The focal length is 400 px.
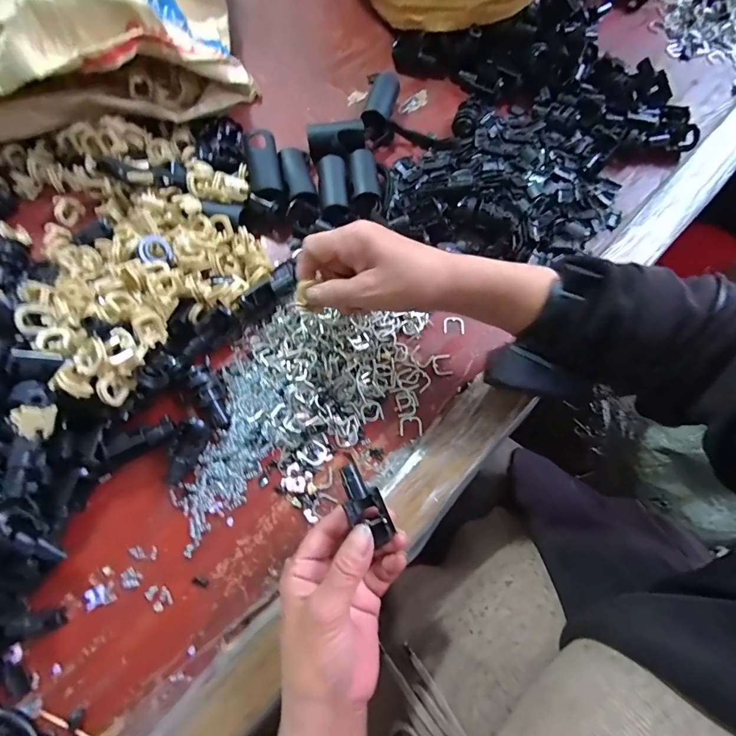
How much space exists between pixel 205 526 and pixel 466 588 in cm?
20.8

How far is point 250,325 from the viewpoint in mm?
365

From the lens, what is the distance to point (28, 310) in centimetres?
31.1

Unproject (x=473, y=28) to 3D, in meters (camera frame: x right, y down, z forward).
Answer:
(0.115, -0.373, 0.434)

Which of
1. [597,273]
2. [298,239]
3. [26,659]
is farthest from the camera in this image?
[298,239]

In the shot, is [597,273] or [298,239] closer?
[597,273]

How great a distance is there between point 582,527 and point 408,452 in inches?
6.30

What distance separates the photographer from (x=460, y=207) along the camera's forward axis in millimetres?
382

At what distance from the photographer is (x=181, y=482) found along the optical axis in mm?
316

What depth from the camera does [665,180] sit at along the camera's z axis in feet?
1.40

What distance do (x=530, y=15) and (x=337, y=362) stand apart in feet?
1.49

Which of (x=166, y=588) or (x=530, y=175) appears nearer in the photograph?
(x=166, y=588)

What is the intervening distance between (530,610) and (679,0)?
0.76 meters

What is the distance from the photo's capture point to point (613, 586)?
271 millimetres

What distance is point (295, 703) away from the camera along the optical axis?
8.36 inches

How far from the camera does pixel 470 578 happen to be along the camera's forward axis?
31.6cm

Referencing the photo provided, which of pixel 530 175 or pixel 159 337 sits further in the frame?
pixel 530 175

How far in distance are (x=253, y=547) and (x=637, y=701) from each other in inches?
9.68

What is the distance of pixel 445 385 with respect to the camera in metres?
0.35

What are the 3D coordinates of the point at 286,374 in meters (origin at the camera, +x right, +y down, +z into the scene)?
(-0.070, 0.005, 0.340)

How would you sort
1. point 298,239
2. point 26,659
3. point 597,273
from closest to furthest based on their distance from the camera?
1. point 597,273
2. point 26,659
3. point 298,239

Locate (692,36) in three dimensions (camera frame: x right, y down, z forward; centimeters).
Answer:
(41.1, -41.9, 50.1)

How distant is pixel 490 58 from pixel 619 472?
0.50 m
